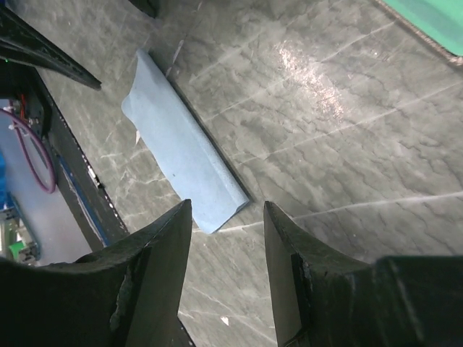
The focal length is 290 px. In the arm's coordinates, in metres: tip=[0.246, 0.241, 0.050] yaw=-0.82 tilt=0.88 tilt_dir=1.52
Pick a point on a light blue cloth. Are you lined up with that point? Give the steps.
Light blue cloth: pixel (197, 173)
Spot straight below the gripper: (267, 188)
Offset right in the image ≈ -0.061 m
Offset up in the image ≈ -0.001 m
Image right, in the arm's axes = (cos(yaw), sin(yaw)) = (cos(-0.82), sin(-0.82)) = (0.682, -0.731)
Image up, in the arm's axes = (-sin(yaw), cos(yaw)) = (0.731, 0.682)
Move = offset right × image right + offset up × image up = -0.061 × (0.682, -0.731) + (-0.001) × (0.731, 0.682) = (-0.042, 0.044) m
New position = tip + move = (0.246, 0.241) + (-0.042, 0.044) = (0.204, 0.285) m
Length of the move = √((-0.042)² + 0.044²) = 0.061 m
Lined up (within 0.02 m)? 0.061 ≥ 0.02, so no
